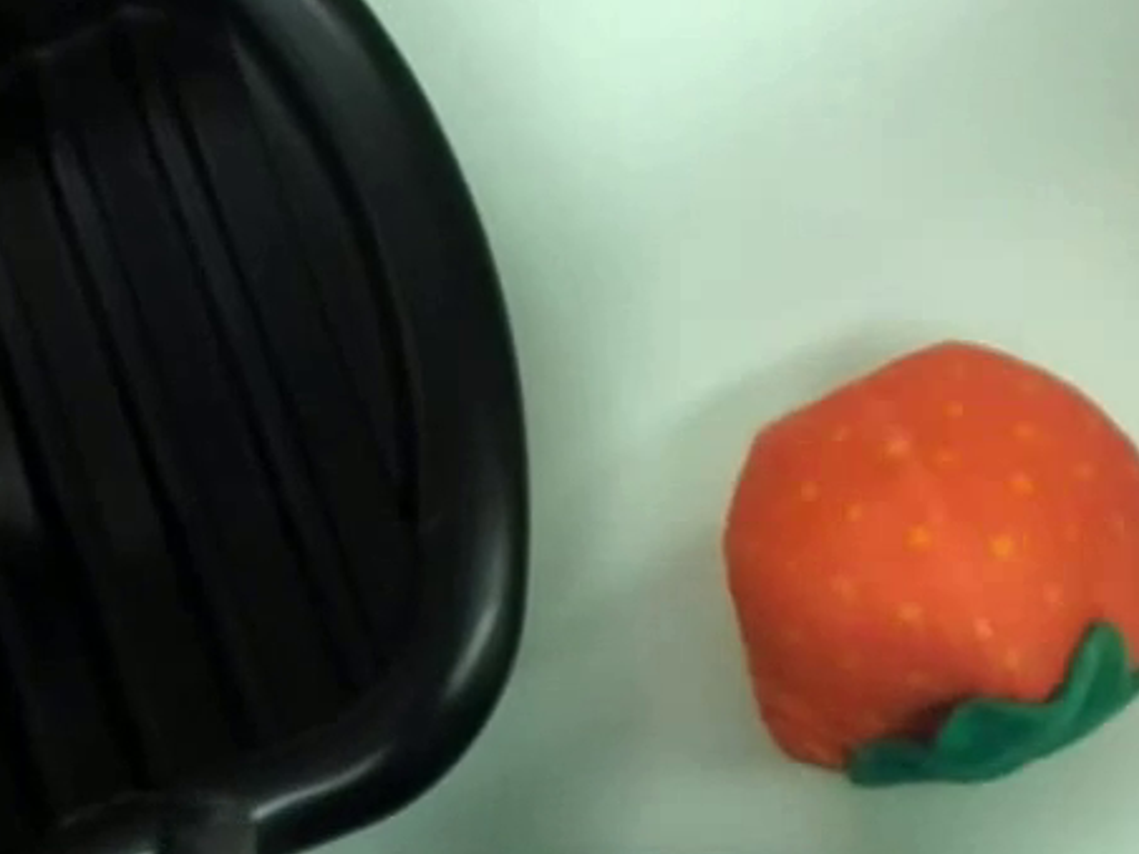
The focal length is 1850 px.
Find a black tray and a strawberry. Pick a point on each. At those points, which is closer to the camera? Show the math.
Black tray: at (36, 152), depth ≈ 30.0 cm
Strawberry: at (953, 512), depth ≈ 21.8 cm
Depths: 21.8 < 30.0
Closer to the camera: strawberry
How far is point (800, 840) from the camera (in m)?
0.262
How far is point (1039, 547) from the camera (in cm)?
21.7
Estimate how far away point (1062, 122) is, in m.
0.263
